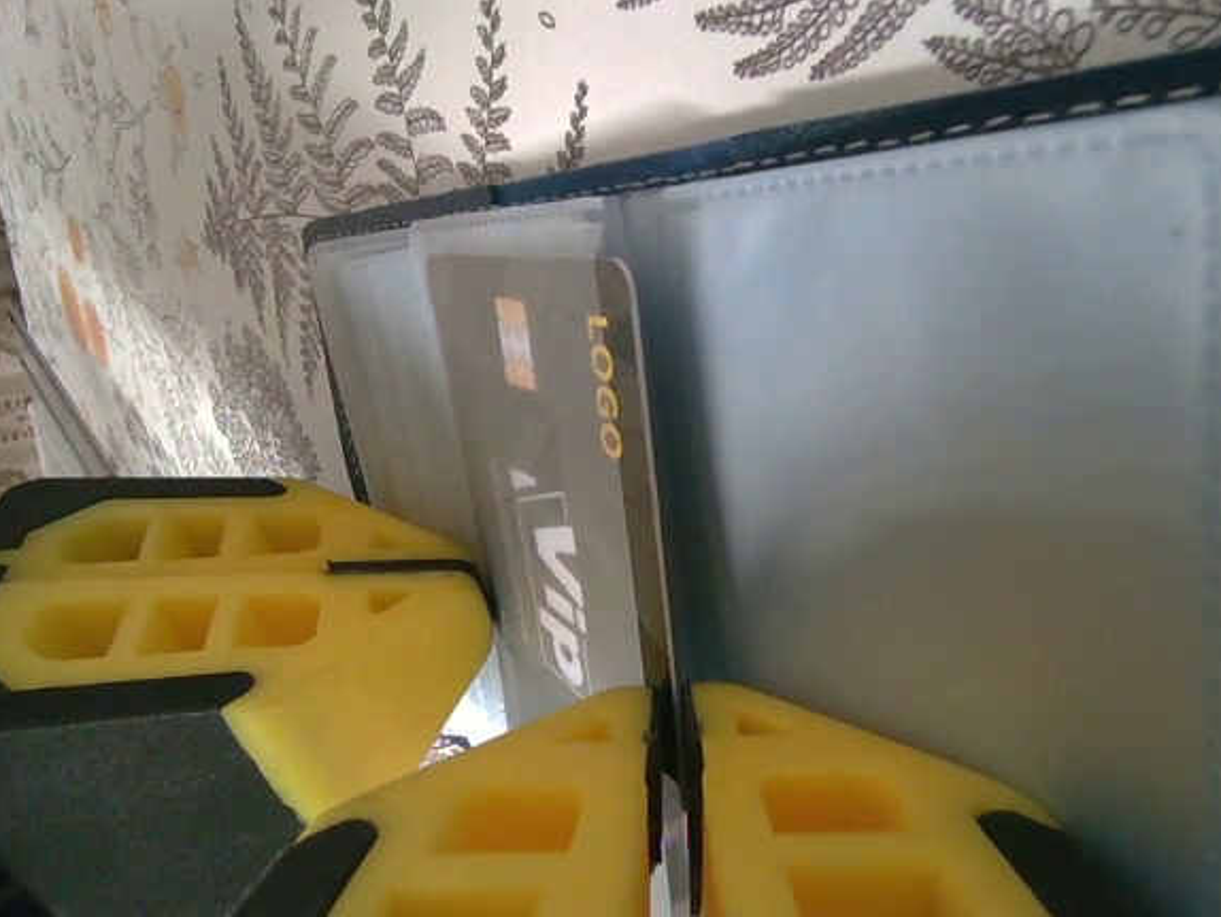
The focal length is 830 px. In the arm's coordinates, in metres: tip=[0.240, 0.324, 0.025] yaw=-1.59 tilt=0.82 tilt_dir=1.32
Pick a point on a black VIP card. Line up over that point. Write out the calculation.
Black VIP card: pixel (537, 330)
Spot straight below the gripper: (695, 709)
Error right in the picture ≈ -0.022 m
Error up in the picture ≈ 0.042 m
Picture right, in the arm's axes = (cos(yaw), sin(yaw)) = (cos(-1.59), sin(-1.59)) = (-0.019, -1.000)
Picture up, in the arm's axes = (-sin(yaw), cos(yaw)) = (1.000, -0.019)
Move = error right × picture right + error up × picture up = -0.022 × (-0.019, -1.000) + 0.042 × (1.000, -0.019) = (0.042, 0.021) m
New position = tip + move = (0.240, 0.324) + (0.042, 0.021) = (0.282, 0.345) m
Distance to move = √(0.042² + 0.021²) = 0.047 m
Lined up before moving (within 0.02 m)? 0.047 ≥ 0.02, so no
